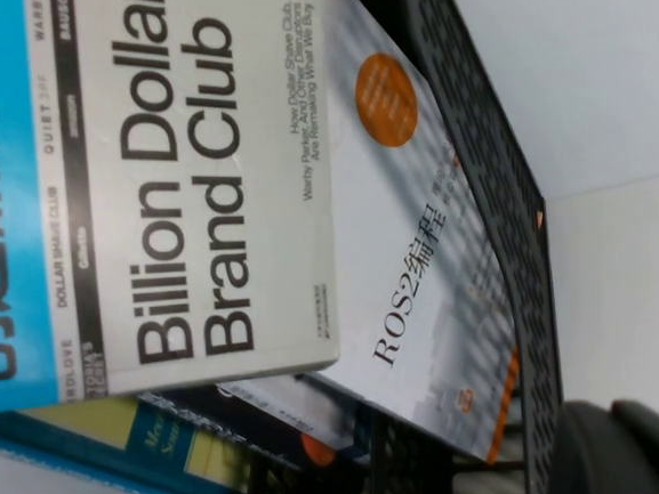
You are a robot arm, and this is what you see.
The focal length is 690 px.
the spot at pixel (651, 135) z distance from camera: 18.3 in
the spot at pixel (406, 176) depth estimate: 14.4 in
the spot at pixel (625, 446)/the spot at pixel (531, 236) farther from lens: the spot at pixel (531, 236)
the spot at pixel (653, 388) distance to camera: 16.9 in
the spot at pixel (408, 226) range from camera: 14.3 in
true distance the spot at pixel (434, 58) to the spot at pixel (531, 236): 7.4 in
